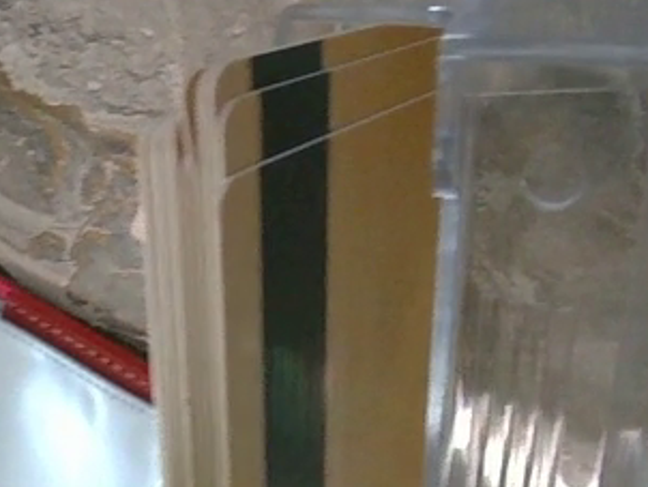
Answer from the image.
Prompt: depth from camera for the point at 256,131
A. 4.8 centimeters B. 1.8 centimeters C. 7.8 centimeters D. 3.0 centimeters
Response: C

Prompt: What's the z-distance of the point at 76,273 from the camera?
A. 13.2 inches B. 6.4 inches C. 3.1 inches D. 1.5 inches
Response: B

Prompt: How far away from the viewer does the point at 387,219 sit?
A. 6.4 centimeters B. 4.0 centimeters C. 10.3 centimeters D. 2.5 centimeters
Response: C

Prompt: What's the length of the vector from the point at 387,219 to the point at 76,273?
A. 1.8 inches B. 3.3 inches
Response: B

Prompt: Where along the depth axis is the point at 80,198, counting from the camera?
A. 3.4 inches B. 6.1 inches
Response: B

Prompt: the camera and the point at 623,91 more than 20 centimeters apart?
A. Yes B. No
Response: B

